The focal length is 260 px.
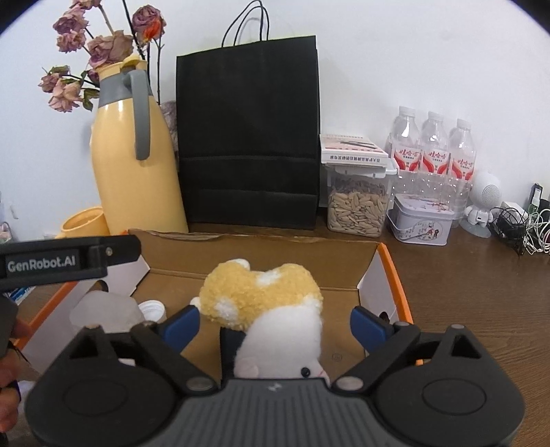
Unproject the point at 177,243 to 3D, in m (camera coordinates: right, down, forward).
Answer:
(-0.126, -0.006, 0.309)

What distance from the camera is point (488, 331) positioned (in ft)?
0.720

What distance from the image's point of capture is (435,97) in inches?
14.45

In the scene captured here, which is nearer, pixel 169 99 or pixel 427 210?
pixel 427 210

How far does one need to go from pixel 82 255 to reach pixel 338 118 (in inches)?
18.93

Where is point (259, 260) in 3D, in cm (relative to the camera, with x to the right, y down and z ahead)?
(-1.9, 1.4, 30.1)

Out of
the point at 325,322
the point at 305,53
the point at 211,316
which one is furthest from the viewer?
the point at 305,53

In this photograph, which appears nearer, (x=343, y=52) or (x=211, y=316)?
(x=211, y=316)

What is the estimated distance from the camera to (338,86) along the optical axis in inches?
16.10

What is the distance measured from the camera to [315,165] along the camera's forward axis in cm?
38.6

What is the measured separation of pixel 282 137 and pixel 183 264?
0.800 ft

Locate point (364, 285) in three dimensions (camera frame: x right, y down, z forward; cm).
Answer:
(10.1, 4.2, 28.0)

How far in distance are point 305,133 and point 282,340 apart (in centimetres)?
31.7

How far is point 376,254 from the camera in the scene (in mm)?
266

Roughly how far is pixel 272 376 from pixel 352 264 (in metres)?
0.182

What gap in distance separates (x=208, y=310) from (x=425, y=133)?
0.477 m

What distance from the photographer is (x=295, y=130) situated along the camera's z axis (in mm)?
366

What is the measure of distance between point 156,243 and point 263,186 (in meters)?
0.203

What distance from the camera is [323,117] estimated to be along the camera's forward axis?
0.449m

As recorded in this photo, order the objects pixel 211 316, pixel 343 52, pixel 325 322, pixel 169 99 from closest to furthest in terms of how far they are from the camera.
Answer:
pixel 211 316
pixel 325 322
pixel 343 52
pixel 169 99

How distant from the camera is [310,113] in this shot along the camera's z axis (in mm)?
344

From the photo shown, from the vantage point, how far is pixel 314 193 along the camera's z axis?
16.24 inches
